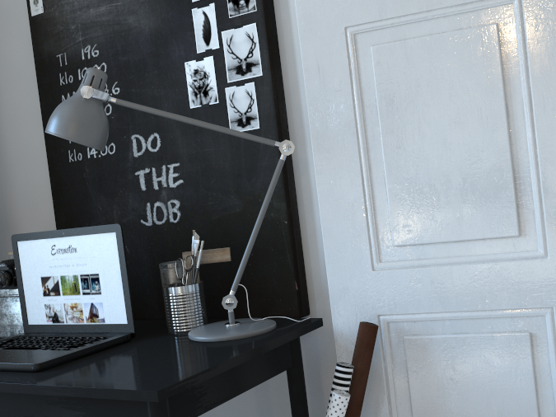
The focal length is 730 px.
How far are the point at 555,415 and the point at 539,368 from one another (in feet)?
0.38

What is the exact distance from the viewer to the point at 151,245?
2.33m

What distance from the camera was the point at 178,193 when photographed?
2.26m

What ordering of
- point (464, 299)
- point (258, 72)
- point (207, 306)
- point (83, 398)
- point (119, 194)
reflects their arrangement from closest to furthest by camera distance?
point (83, 398) → point (464, 299) → point (258, 72) → point (207, 306) → point (119, 194)

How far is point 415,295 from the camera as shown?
177 cm

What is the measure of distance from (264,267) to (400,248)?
0.47 meters

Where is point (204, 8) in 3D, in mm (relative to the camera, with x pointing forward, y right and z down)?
(2145, -212, -581)

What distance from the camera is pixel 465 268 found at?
1.72m

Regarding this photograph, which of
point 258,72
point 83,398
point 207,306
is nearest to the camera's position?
point 83,398

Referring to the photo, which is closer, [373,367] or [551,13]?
[551,13]

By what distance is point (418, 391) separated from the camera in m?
1.79

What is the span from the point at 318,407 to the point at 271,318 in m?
0.30

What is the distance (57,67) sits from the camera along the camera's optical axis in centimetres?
249

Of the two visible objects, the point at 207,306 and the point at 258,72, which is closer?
the point at 258,72

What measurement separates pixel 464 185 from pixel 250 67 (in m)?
0.72

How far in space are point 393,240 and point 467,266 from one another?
0.19 metres

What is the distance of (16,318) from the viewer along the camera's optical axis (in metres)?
2.23

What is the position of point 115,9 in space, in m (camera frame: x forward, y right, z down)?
(2.33, -0.51, -0.63)

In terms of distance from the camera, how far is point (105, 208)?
2.43 m

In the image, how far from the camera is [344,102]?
1.81 m

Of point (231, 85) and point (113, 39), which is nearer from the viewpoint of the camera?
point (231, 85)

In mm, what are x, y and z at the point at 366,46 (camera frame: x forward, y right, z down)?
(1789, 216, -396)

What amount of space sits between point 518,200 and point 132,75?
127 centimetres
